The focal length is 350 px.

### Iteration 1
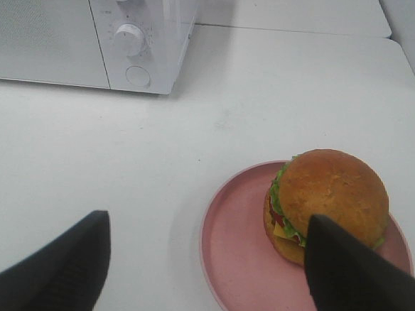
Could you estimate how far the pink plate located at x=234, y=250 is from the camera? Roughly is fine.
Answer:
Around 378 mm
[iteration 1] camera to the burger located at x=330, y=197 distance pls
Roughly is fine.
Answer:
Around 312 mm

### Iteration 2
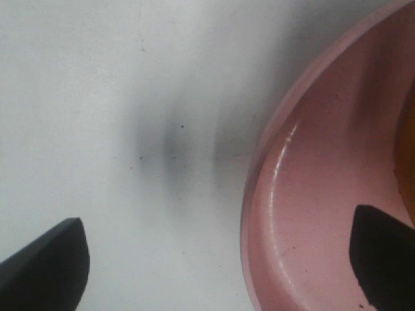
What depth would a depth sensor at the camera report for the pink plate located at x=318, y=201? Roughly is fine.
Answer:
Around 173 mm
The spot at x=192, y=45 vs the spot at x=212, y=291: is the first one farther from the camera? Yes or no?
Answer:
No
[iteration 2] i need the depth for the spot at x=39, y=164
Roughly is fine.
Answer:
Around 164 mm
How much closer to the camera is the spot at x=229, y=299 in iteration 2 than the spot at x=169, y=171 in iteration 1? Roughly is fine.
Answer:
262 mm
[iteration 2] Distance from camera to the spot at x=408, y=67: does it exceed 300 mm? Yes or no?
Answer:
No
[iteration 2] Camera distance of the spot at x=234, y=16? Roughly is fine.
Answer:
Around 147 mm
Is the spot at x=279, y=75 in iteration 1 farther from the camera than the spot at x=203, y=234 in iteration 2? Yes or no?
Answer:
Yes
